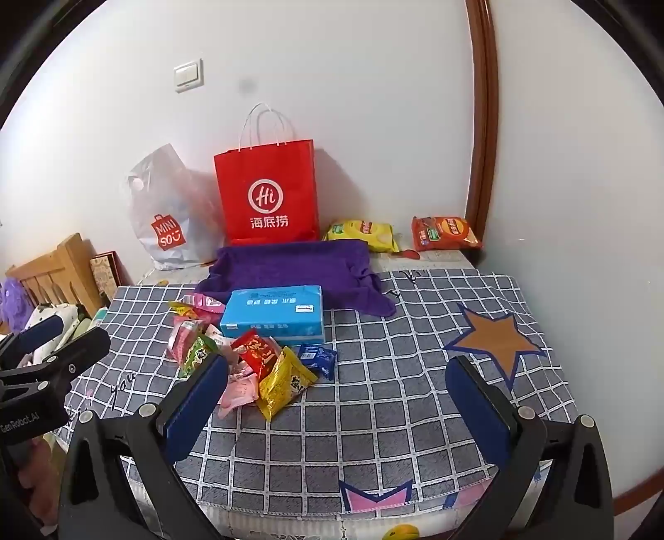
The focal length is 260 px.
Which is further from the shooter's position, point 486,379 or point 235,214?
point 235,214

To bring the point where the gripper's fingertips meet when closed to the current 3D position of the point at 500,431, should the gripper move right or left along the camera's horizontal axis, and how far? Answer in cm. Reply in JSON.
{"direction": "right", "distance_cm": 5.0}

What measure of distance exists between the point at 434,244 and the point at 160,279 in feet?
2.38

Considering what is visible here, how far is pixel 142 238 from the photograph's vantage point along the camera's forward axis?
0.54 metres

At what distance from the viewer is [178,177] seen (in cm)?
47.8

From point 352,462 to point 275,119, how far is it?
70.1cm

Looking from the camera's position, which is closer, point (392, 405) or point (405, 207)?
point (392, 405)

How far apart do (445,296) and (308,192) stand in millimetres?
365

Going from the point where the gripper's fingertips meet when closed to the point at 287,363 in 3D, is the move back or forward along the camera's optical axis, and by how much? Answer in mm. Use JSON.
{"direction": "forward", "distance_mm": 168}

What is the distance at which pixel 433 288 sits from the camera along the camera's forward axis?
493 mm

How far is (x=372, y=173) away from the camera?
25.11 inches

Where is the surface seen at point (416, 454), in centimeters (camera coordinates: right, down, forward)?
(9.1, 19.6, 23.5)

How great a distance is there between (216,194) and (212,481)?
671 mm

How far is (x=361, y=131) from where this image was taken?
571mm

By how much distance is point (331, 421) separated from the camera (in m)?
0.28

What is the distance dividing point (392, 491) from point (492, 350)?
0.846ft

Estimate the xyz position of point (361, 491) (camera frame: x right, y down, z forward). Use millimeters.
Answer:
(26, 222, 206)

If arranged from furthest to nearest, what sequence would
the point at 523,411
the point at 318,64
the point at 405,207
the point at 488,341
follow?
the point at 405,207 > the point at 318,64 > the point at 488,341 > the point at 523,411

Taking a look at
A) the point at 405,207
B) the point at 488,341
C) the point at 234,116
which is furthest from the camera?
the point at 405,207

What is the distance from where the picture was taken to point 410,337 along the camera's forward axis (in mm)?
385

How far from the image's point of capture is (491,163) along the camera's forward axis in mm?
565

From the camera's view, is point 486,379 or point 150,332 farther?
point 150,332

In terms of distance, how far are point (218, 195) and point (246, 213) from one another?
0.492 feet

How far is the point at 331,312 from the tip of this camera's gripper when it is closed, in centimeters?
31.8

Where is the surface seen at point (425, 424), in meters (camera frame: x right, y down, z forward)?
(0.106, 0.171, 0.263)

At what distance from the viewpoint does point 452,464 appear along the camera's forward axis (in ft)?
0.71

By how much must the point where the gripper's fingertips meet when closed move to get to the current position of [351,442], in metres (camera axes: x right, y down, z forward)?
(0.015, 0.147, 0.127)
